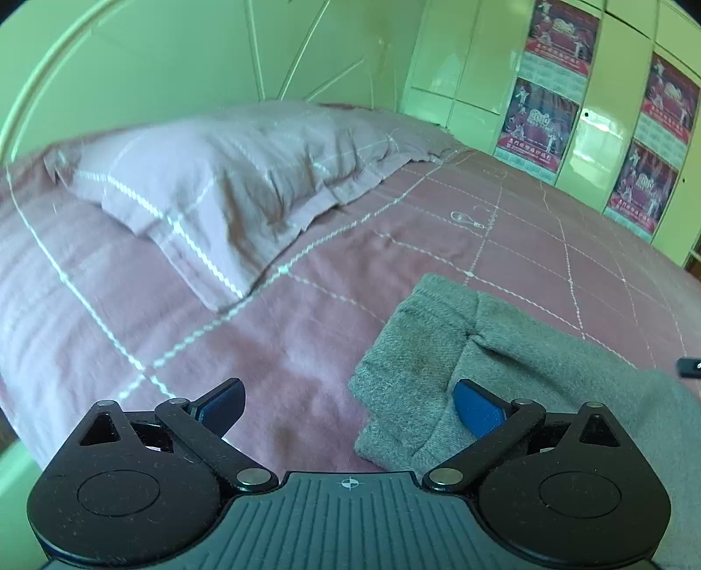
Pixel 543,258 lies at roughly 17 inches from the camera.
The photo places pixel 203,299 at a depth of 9 inches.
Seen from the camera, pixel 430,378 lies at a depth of 6 inches.
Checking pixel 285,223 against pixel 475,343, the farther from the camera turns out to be pixel 285,223.
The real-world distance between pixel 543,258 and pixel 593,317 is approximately 5 inches.
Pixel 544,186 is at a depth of 41 inches.
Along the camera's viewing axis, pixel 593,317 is 13 inches out.
